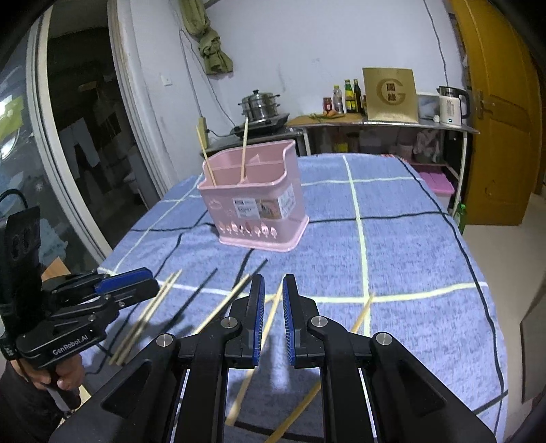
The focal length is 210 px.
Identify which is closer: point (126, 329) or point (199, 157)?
point (126, 329)

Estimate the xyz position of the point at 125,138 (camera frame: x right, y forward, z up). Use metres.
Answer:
(-2.063, 2.237, 1.274)

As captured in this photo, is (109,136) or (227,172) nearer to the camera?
(227,172)

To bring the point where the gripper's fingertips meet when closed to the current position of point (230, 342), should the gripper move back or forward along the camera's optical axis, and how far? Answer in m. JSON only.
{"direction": "back", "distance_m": 0.059}

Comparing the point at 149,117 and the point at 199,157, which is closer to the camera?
the point at 149,117

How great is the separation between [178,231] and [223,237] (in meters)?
0.141

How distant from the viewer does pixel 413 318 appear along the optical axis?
17.0cm

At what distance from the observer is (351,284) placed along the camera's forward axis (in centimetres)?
23.4

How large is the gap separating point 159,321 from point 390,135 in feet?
5.243

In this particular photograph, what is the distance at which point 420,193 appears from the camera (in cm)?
33.8

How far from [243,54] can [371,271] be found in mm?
1807

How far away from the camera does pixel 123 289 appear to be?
135 millimetres

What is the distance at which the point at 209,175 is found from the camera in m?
0.338

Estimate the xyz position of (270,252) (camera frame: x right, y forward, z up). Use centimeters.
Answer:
(-0.2, 31.6, -3.5)

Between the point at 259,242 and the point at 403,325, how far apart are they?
0.771ft

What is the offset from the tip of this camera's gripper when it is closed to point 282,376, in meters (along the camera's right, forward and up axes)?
(0.009, 0.035, -0.104)

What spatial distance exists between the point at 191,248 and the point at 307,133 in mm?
1024

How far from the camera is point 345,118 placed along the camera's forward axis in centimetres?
103.5

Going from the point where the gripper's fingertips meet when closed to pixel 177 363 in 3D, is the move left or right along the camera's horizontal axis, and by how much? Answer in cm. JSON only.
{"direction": "left", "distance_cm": 3.6}

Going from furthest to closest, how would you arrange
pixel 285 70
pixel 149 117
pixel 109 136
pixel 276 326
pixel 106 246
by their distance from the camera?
pixel 109 136 > pixel 285 70 > pixel 149 117 > pixel 106 246 > pixel 276 326

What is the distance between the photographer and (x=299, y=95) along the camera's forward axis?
4.463ft

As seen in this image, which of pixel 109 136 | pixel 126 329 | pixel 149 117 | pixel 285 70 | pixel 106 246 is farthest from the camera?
pixel 109 136

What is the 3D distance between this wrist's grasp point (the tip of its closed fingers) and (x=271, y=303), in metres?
0.123

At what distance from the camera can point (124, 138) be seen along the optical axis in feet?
7.343

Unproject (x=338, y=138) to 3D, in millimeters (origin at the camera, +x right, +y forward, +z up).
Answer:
(475, 1350, 643)

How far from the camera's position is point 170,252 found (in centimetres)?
37.3

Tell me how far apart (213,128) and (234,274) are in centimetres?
150.7
